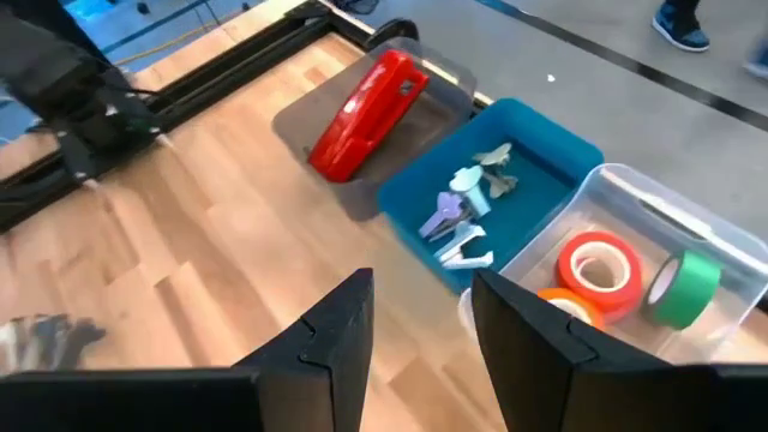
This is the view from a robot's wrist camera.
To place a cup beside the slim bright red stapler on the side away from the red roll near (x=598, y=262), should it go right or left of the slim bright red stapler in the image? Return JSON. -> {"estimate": "left"}
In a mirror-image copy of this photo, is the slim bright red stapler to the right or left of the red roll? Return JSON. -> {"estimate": "right"}
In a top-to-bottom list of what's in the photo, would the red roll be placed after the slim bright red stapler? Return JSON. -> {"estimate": "yes"}
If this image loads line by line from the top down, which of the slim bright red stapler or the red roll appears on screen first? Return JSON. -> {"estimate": "the slim bright red stapler"}
